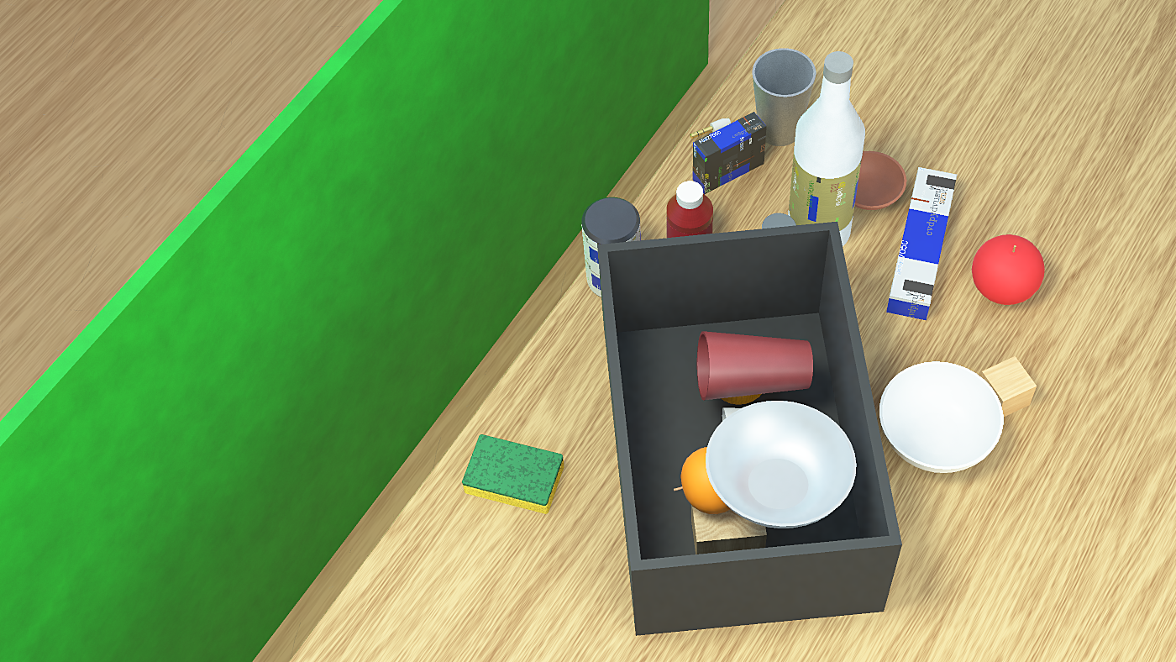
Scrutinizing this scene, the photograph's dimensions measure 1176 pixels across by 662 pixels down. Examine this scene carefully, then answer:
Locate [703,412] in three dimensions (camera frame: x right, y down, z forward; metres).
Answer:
(0.130, 0.092, 1.842)

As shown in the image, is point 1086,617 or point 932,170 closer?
point 1086,617

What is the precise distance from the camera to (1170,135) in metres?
2.014

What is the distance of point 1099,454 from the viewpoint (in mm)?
1793

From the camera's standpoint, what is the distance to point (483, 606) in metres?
1.737

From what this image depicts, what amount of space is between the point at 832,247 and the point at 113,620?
0.971 metres

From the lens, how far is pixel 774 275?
1.827 metres

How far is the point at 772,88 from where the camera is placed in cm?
202.3

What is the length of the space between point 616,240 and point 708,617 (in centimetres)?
43.0

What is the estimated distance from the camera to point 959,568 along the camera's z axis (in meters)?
1.733

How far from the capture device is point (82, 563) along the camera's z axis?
1.866 meters

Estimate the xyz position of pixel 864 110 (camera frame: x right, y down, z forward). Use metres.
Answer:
(0.347, -0.277, 2.059)

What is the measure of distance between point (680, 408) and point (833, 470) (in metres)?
0.241

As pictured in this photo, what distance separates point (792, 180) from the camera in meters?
1.878

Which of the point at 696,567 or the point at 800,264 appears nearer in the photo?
the point at 696,567

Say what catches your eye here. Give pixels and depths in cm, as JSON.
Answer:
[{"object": "bowl", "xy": [941, 417], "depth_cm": 182.3}, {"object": "cup", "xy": [751, 365], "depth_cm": 172.9}]

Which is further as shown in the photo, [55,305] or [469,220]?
[55,305]

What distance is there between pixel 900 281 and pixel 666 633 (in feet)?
1.620
